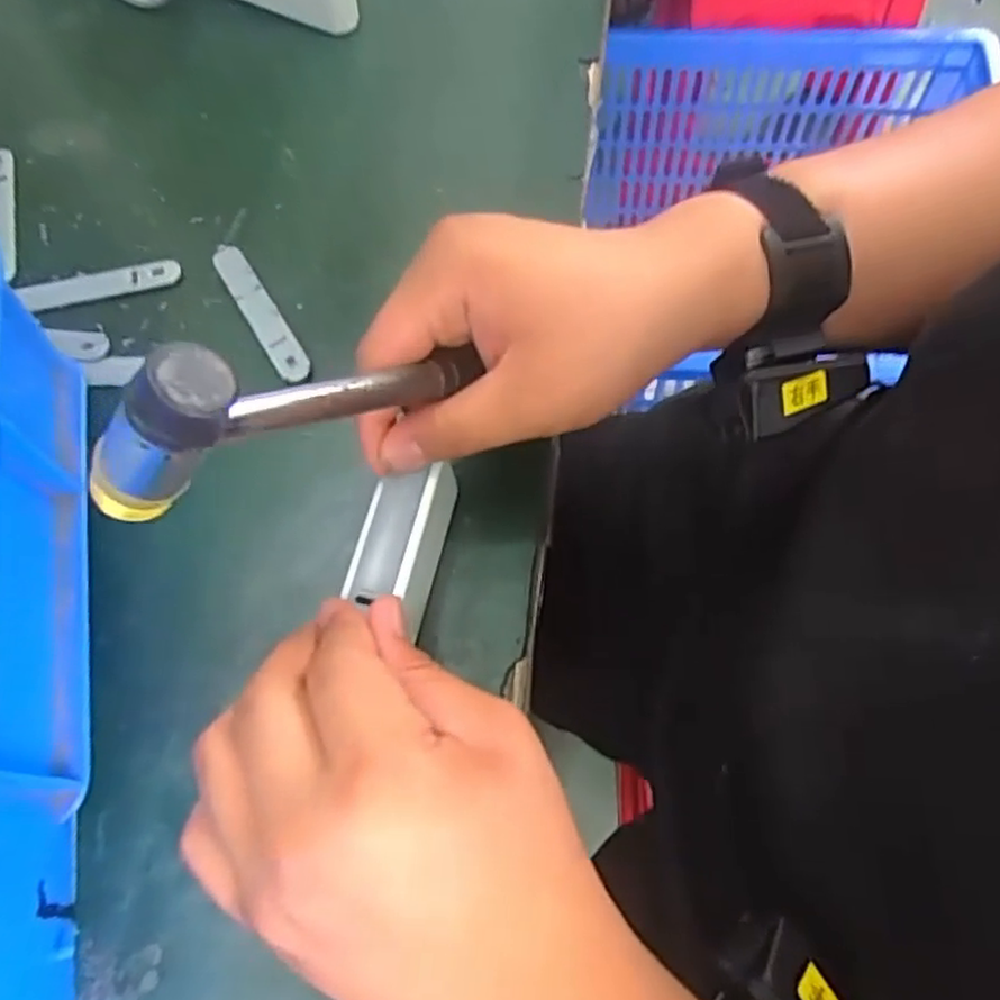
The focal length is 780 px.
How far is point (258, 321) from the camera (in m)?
0.382
